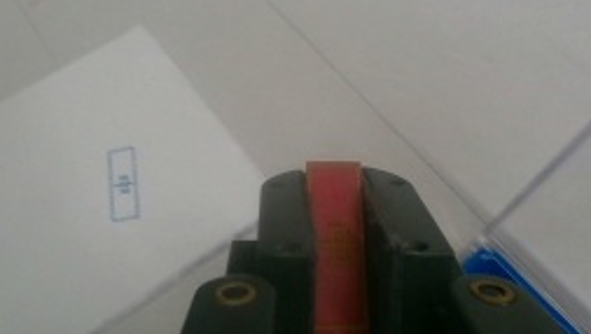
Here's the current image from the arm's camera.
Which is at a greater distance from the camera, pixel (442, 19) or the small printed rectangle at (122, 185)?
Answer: pixel (442, 19)
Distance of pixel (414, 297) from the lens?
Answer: 7.5 centimeters
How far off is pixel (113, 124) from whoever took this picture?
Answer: 19.9 centimeters
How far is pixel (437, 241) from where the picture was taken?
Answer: 7.9 centimeters
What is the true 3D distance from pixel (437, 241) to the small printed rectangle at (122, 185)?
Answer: 13.7 centimeters
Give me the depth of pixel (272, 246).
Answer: 8.0 centimeters
